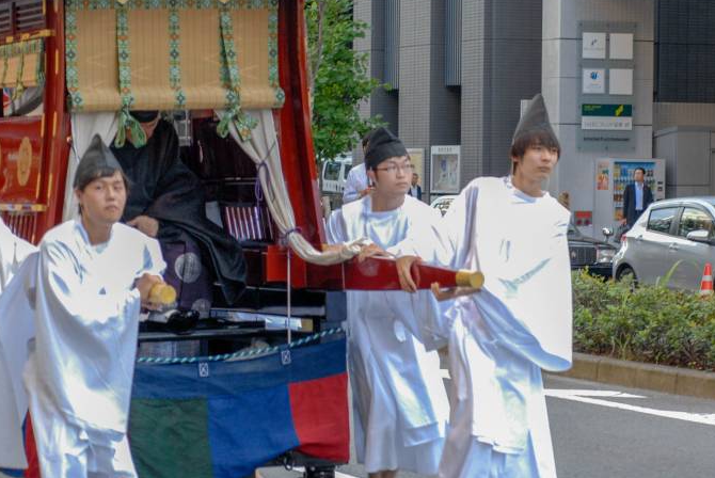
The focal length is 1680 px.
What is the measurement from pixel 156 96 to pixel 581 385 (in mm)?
6577

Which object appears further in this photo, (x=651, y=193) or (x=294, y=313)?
(x=651, y=193)

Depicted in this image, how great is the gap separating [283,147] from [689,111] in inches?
1110

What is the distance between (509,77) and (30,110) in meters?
27.5

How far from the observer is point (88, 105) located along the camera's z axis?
344 inches

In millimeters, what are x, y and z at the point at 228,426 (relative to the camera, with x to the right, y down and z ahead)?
(-620, 903, 8118)

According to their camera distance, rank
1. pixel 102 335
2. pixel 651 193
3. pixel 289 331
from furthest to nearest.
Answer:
pixel 651 193
pixel 289 331
pixel 102 335

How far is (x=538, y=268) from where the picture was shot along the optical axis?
24.6ft

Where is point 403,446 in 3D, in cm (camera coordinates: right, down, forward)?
(22, 100, 818)

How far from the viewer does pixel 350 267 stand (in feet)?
27.1

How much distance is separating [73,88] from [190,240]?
3.78 ft

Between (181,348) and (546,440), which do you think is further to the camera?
(181,348)

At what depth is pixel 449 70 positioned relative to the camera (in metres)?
38.1

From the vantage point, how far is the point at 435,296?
7398mm

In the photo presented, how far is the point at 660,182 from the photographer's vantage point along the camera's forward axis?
34228 millimetres

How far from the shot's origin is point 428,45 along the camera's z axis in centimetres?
3777

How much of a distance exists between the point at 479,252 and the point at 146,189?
8.60 ft

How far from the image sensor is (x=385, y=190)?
27.1ft

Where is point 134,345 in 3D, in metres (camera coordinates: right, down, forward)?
(-0.95, 0.45, 7.17)

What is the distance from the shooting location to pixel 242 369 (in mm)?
8225

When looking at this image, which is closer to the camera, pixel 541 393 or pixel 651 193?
pixel 541 393

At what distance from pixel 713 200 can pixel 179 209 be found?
12833 mm

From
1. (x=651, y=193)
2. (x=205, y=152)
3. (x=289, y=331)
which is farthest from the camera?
(x=651, y=193)
